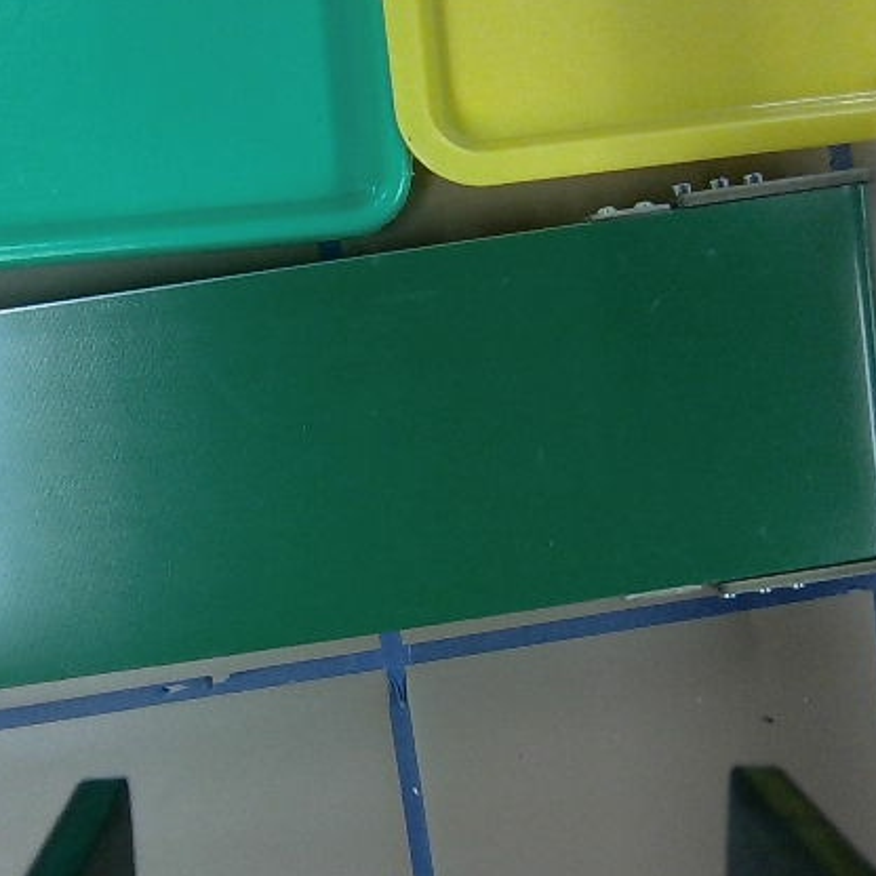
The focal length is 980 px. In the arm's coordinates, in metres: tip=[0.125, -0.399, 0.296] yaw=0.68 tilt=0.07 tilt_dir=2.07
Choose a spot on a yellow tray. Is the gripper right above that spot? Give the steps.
Yellow tray: pixel (546, 53)
Going straight down, the gripper lands at: (376, 560)
Error right in the image ≈ 0.081 m
Error up in the image ≈ 0.218 m
Image right, in the arm's axes = (cos(yaw), sin(yaw)) = (cos(0.68), sin(0.68)) = (0.778, 0.629)
Image up, in the arm's axes = (-sin(yaw), cos(yaw)) = (-0.629, 0.778)
Move = error right × image right + error up × image up = 0.081 × (0.778, 0.629) + 0.218 × (-0.629, 0.778) = (-0.074, 0.221) m
Target = tip + move = (0.125, -0.399) + (-0.074, 0.221) = (0.051, -0.178) m
Length of the move = √((-0.074)² + 0.221²) = 0.233 m
Lined up (within 0.02 m)? 0.233 ≥ 0.02, so no
